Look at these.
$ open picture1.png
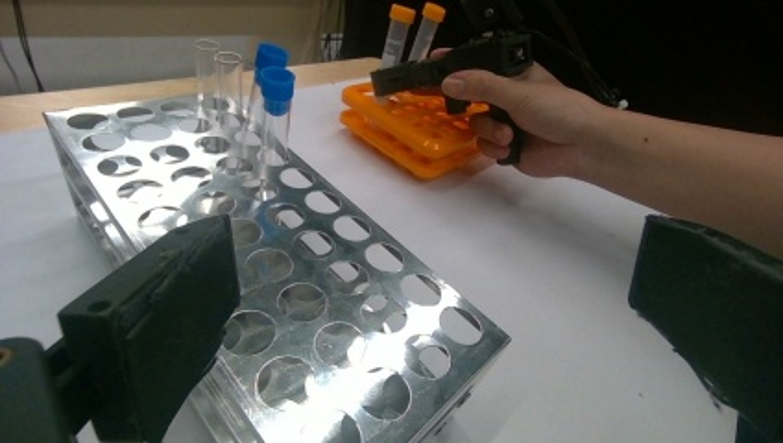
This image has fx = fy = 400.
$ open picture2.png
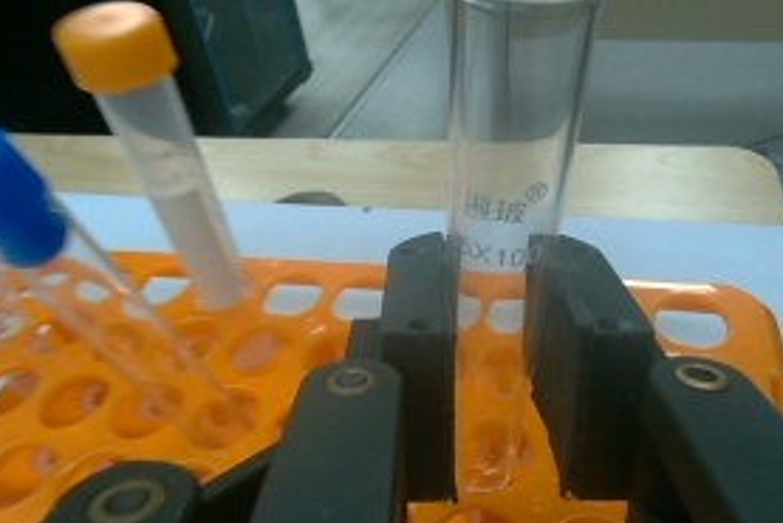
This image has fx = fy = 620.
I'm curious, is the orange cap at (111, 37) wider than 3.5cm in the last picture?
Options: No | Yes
No
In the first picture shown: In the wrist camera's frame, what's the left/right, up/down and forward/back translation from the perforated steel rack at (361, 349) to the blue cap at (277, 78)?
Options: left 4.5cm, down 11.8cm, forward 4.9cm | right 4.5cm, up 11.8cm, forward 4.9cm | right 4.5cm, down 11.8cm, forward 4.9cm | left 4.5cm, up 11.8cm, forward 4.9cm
left 4.5cm, up 11.8cm, forward 4.9cm
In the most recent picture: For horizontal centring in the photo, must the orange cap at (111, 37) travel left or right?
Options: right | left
right
